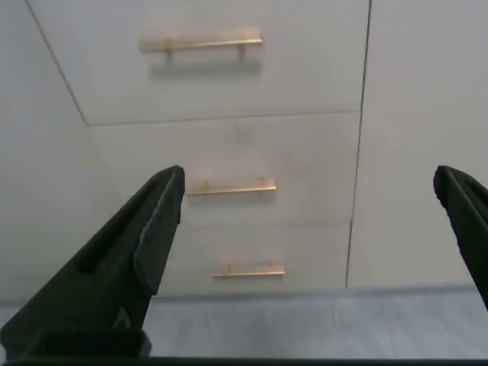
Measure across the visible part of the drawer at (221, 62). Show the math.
Actual span ≈ 37.1 cm
Edge pixels: (59, 62), (363, 62)
Apparent span = 363 − 59 = 304 px
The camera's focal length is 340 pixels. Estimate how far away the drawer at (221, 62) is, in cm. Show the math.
Depth = focal length × actual span ÷ apparent span = 340 × 37.1 ÷ 304 = 41.5 cm
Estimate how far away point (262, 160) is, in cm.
49.0
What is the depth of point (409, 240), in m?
0.598
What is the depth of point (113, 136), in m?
0.472
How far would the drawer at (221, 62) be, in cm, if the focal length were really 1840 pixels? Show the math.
Depth = focal length × actual span ÷ apparent span = 1840 × 37.1 ÷ 304 = 224.6 cm
